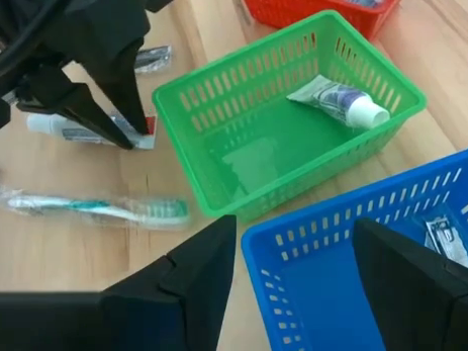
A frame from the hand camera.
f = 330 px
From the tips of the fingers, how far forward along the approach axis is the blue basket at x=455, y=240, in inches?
about 3.1 in

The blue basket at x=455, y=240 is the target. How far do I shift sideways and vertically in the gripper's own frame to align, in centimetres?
right 10.3 cm, then down 5.5 cm

